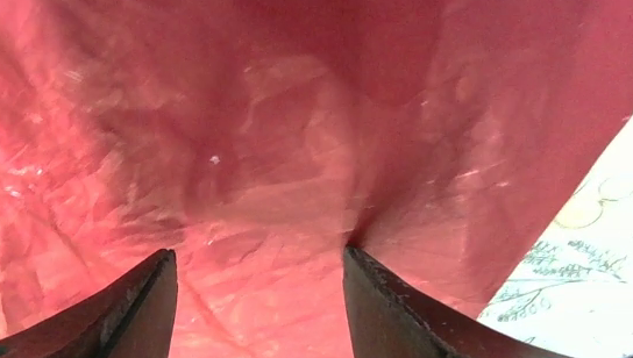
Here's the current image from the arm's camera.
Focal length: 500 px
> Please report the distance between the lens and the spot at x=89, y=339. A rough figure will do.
8 cm
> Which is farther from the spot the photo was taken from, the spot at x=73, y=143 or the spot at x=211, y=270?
the spot at x=211, y=270
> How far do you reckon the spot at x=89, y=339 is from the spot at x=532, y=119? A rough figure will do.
11 cm
